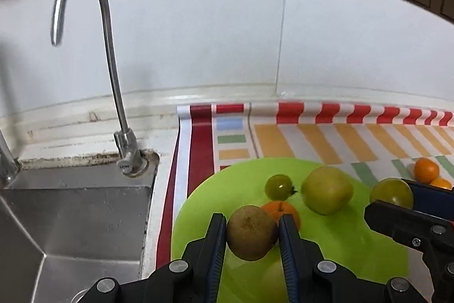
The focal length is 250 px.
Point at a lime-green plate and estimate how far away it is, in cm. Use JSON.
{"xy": [344, 237], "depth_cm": 22.1}
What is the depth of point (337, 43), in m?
0.348
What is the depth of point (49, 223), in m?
0.228
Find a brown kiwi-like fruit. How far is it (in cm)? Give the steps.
Location: (251, 230)
Edges: (230, 216), (269, 249)
Apparent size = √((269 − 230)² + (249 − 216)²) = 51 px
Real size ≈ 2.4 cm
Distance = focal length × real size / apparent size = 250 × 2.4 / 51 = 11.8 cm
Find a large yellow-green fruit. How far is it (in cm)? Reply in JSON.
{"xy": [326, 189], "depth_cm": 22.3}
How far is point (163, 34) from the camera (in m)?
0.301
